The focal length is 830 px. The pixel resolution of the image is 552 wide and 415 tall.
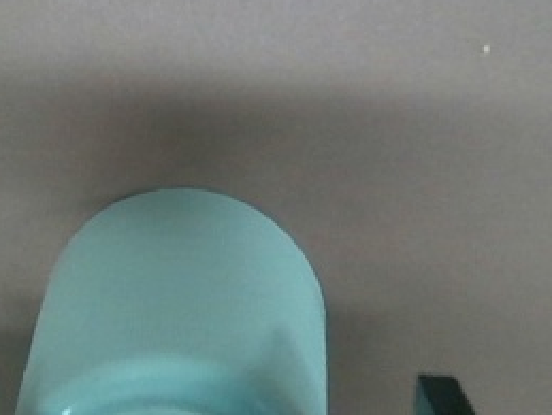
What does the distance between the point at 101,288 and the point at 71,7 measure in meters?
0.075

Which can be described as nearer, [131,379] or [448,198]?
[131,379]

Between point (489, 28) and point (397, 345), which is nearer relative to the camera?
point (489, 28)

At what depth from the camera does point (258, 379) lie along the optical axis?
14.7 centimetres

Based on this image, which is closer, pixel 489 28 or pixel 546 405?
pixel 489 28

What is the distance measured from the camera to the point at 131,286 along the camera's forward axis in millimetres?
169

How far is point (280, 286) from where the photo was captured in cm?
18.9

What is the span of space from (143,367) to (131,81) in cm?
9.0

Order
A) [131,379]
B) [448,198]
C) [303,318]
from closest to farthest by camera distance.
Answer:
1. [131,379]
2. [303,318]
3. [448,198]

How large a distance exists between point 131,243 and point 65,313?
0.075ft

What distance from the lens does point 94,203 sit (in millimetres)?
216

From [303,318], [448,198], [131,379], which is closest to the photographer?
[131,379]

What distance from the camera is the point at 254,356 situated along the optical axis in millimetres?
153

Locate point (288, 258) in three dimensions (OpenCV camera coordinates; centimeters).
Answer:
(0.3, 1.2, 20.9)

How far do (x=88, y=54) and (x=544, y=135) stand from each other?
120mm

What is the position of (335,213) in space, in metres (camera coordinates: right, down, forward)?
(0.015, 0.001, 0.221)

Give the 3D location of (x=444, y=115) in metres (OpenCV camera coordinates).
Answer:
(0.043, -0.024, 0.215)

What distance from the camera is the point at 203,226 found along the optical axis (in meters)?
0.197

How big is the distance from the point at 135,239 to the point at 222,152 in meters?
0.037

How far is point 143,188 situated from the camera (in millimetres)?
216

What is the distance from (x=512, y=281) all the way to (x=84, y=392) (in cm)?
12.9

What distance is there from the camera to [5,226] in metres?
0.216

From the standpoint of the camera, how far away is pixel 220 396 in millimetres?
141
